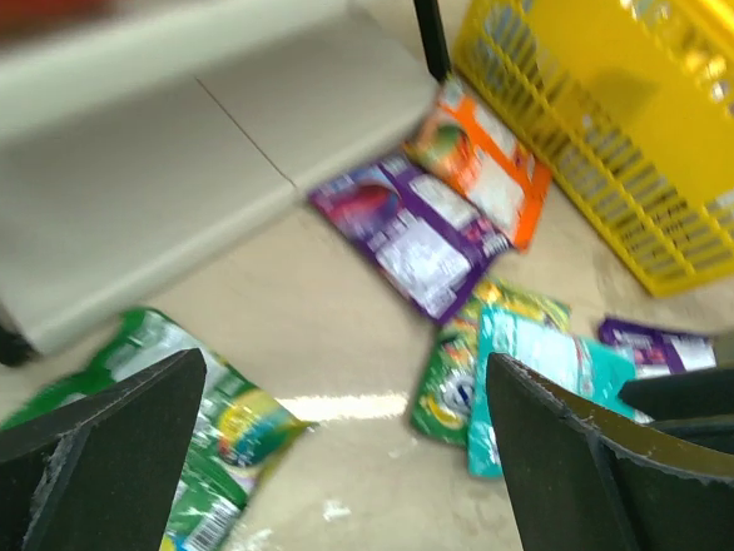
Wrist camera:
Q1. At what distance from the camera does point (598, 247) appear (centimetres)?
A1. 54.1 centimetres

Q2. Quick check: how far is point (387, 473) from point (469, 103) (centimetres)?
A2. 36.9 centimetres

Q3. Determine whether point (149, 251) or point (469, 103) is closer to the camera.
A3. point (149, 251)

